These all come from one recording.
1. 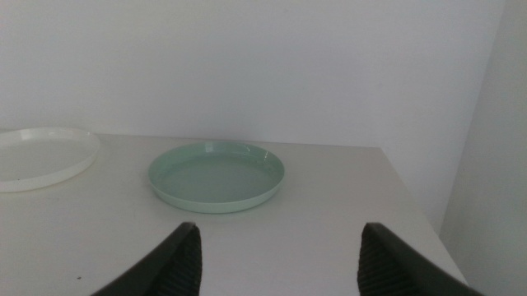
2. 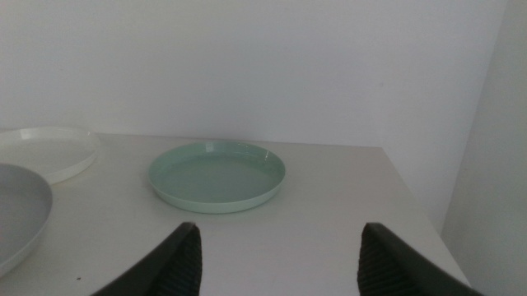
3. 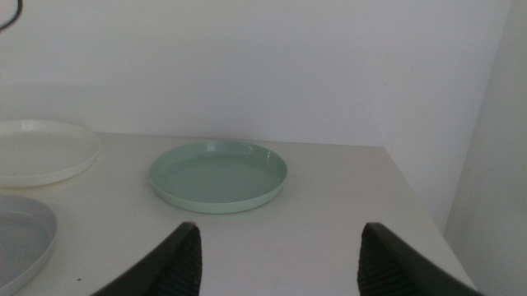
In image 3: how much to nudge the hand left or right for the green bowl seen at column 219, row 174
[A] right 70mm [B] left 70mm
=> B
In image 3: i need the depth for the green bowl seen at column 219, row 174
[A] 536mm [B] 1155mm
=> A
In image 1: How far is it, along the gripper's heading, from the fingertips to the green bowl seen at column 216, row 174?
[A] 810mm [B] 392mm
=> B
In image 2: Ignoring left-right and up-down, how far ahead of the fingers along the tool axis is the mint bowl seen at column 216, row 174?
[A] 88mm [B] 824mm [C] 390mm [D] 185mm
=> C
